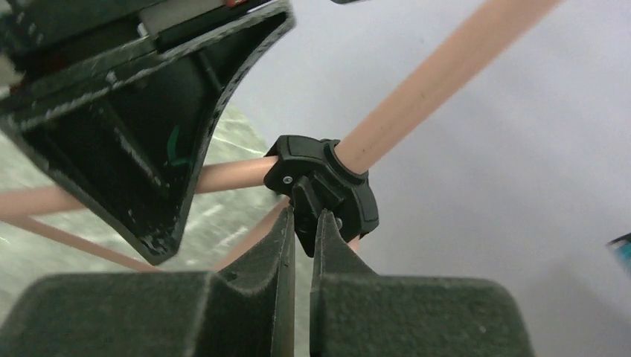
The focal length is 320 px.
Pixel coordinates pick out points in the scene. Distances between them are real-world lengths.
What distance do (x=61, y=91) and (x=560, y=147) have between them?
473 mm

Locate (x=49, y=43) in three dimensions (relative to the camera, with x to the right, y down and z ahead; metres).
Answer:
(-0.076, -0.037, 0.089)

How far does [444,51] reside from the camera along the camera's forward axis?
0.123 m

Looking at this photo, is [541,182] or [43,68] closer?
[43,68]

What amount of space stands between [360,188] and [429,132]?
1.090ft

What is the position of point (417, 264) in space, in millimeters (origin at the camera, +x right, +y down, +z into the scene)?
(148, 135, 497)

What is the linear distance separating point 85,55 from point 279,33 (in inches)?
2.48

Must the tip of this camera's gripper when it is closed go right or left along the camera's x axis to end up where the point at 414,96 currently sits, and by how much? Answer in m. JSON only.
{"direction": "right", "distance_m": 0.044}

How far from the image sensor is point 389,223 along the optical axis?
19.75 inches

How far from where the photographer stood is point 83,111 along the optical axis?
0.345ft

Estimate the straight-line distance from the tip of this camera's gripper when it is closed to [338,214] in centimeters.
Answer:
1.4

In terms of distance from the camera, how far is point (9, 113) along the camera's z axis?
0.091 metres

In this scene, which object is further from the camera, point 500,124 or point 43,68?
point 500,124

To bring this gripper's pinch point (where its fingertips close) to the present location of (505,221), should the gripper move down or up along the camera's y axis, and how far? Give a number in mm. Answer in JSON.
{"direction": "down", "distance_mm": 41}

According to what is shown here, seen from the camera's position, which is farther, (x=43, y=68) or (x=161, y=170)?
(x=161, y=170)

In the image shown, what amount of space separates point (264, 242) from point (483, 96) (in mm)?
404

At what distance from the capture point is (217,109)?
0.405ft

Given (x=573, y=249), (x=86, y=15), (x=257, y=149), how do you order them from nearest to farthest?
(x=86, y=15)
(x=573, y=249)
(x=257, y=149)

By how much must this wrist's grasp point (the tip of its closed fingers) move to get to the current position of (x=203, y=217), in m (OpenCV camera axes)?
(-0.129, 0.028, 0.220)

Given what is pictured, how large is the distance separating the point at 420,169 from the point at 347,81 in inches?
6.55

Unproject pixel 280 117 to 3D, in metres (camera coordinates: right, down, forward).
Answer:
(-0.068, -0.099, 0.535)

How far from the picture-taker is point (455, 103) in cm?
42.6

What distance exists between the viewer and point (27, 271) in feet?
0.771

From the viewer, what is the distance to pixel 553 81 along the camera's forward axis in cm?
38.1

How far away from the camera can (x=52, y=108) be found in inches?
3.74

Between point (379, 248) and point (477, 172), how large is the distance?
0.618 feet

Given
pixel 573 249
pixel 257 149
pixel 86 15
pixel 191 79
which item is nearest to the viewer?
pixel 86 15
